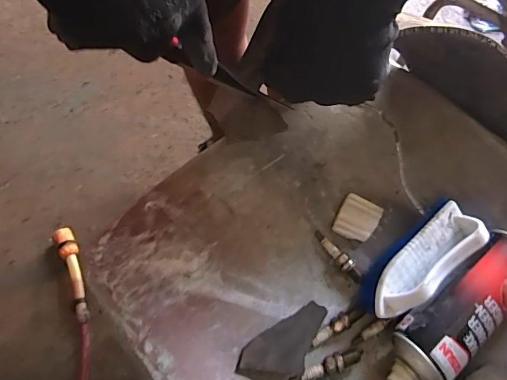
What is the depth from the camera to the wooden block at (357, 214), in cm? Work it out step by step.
Opposite edges: (367, 199), (347, 239)
Physical size across the line of sight ≈ 5.1 cm
Apparent size = sqrt((367 - 347)^2 + (239 - 199)^2) = 45 px
Focal length ≈ 420 px
Depth = focal length * physical size / apparent size = 420 * 5.1 / 45 = 47.6 cm
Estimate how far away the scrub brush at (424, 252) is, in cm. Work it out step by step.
Opposite edges: (369, 312), (472, 217)
Physical size across the line of sight ≈ 14.7 cm
Apparent size = sqrt((472 - 369)^2 + (312 - 217)^2) = 140 px
Depth = focal length * physical size / apparent size = 420 * 14.7 / 140 = 44.1 cm
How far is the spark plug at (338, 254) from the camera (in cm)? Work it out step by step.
Opposite edges: (315, 231), (360, 280)
Physical size across the line of sight ≈ 7.2 cm
Apparent size = sqrt((360 - 315)^2 + (280 - 231)^2) = 67 px
Depth = focal length * physical size / apparent size = 420 * 7.2 / 67 = 45.1 cm
